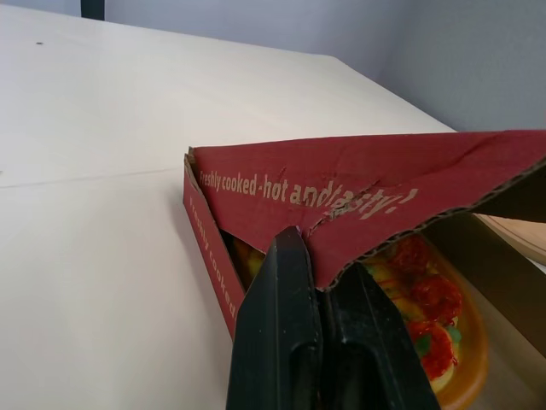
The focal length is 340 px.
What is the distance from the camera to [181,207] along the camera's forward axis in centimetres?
25.4

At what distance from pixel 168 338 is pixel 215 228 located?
6.2 centimetres

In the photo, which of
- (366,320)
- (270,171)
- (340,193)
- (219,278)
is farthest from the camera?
(219,278)

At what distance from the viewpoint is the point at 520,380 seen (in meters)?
0.215

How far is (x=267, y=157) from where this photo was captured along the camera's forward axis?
0.445ft

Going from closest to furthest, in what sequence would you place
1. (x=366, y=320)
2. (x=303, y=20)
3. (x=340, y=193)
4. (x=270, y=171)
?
1. (x=366, y=320)
2. (x=340, y=193)
3. (x=270, y=171)
4. (x=303, y=20)

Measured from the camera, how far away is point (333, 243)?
0.075 m

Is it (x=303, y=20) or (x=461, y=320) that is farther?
(x=303, y=20)

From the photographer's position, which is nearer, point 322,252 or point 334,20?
point 322,252

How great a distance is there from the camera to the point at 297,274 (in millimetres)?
68

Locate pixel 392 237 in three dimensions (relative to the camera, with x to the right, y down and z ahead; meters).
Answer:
(0.024, 0.006, 0.066)

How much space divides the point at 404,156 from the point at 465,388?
162mm

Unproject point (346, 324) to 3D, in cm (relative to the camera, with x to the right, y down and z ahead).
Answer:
(1.3, 2.1, 6.0)

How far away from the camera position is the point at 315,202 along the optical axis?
4.12 inches

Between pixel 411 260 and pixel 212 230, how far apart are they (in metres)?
0.147

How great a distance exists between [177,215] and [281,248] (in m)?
0.182

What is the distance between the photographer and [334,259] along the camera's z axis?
71mm

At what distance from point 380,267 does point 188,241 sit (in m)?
0.137

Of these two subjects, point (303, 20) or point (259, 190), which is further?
point (303, 20)

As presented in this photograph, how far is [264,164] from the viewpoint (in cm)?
13.7

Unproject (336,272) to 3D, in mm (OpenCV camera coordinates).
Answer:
(13, 14, 68)

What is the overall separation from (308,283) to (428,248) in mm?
214

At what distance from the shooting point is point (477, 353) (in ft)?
0.646
